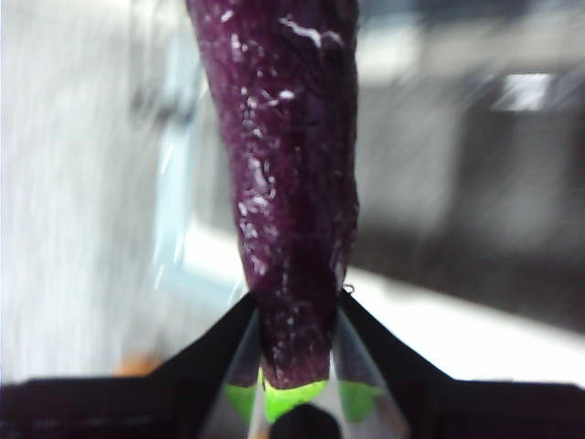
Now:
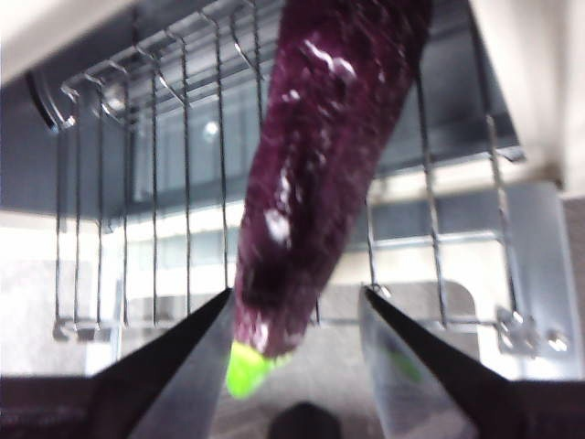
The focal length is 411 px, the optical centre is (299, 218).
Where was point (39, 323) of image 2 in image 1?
[102, 125]
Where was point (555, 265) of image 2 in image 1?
out of view
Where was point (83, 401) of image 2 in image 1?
on the gripper
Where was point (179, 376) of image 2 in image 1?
on the gripper
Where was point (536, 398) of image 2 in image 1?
on the gripper
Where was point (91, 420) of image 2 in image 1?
on the gripper
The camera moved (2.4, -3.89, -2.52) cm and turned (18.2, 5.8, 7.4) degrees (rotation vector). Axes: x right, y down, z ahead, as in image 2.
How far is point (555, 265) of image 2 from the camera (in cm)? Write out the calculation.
Same point in image 1: out of view, so can't triangulate
Estimated depth ≈ 17.9 cm
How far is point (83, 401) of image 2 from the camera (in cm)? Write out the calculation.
Same point in image 1: it moves with the camera, so can't triangulate
Estimated depth ≈ 5.4 cm
